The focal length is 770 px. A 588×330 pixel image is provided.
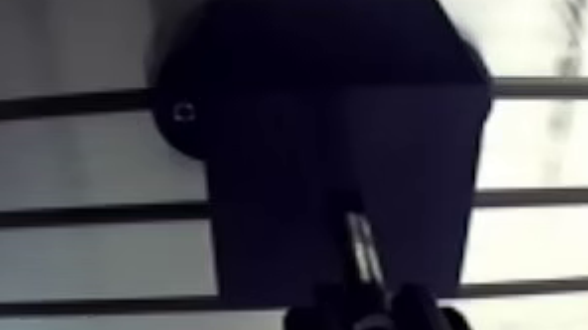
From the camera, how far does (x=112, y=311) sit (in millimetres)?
325

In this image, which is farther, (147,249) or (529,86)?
(147,249)

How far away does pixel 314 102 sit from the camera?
190 mm

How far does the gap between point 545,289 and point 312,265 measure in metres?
0.159

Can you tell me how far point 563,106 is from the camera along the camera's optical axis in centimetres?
27.7

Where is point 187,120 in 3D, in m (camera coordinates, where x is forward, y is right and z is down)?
(0.257, -0.036, -0.015)

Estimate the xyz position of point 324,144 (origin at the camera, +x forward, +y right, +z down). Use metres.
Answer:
(0.197, 0.008, -0.005)

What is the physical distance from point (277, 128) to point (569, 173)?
0.153 meters

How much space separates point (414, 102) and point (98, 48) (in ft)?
0.390

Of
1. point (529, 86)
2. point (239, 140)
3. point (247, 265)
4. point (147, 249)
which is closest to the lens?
point (239, 140)

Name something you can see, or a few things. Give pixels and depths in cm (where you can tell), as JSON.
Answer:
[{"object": "rounded ear", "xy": [179, 110]}, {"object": "black block", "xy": [332, 98], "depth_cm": 19.0}]

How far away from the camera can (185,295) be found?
31.8 cm

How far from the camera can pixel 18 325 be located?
32.5cm

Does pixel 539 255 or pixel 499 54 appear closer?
pixel 499 54

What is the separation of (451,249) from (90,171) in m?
0.141

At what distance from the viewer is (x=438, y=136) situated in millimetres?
196

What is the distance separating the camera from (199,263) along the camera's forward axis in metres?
0.310

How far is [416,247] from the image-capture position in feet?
0.711
